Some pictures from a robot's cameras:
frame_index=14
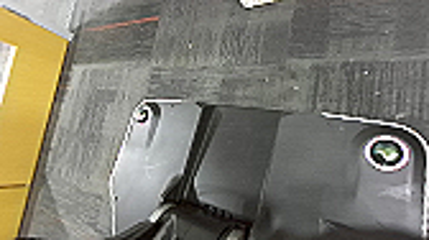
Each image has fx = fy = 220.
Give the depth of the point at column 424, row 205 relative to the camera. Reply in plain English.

The point at column 424, row 205 lies at roughly 31.6 cm from the camera.

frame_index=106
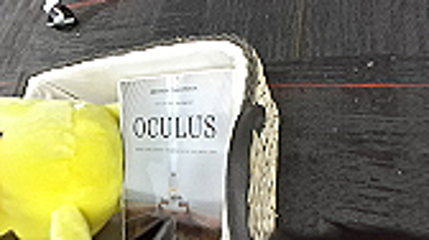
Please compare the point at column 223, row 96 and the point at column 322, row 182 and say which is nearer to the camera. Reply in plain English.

Between the point at column 223, row 96 and the point at column 322, row 182, the lens is nearest to the point at column 223, row 96.

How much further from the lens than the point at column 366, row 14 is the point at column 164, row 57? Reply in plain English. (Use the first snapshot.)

Relative to the camera, the point at column 164, row 57 is deeper than the point at column 366, row 14 by 36.5 cm.

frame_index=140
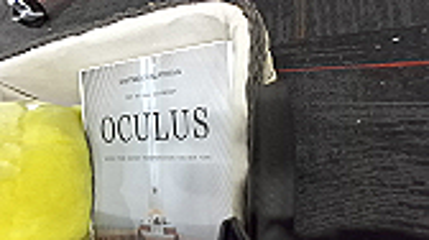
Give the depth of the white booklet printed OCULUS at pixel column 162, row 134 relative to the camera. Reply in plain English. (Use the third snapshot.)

The white booklet printed OCULUS at pixel column 162, row 134 is at a depth of 20.5 cm.

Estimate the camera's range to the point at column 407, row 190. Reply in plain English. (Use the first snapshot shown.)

The camera is separated from the point at column 407, row 190 by 32.8 cm.

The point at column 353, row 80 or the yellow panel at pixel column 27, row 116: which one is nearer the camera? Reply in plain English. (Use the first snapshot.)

Weighing the point at column 353, row 80 against the yellow panel at pixel column 27, row 116 for camera distance, the nearer is the point at column 353, row 80.

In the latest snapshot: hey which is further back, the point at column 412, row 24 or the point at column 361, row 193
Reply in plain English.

For the point at column 412, row 24 versus the point at column 361, row 193, the deeper object is the point at column 412, row 24.

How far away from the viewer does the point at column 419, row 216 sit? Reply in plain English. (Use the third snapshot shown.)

Relative to the camera, the point at column 419, row 216 sits at a depth of 21.6 cm.

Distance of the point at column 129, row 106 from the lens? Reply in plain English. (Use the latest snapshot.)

Measured from the camera, the point at column 129, row 106 is 21.7 cm away.

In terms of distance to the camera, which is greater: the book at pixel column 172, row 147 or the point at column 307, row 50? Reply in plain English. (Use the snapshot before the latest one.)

In terms of distance to the camera, between the book at pixel column 172, row 147 and the point at column 307, row 50 the larger belongs to the point at column 307, row 50.

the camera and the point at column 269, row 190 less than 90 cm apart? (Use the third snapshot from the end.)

yes

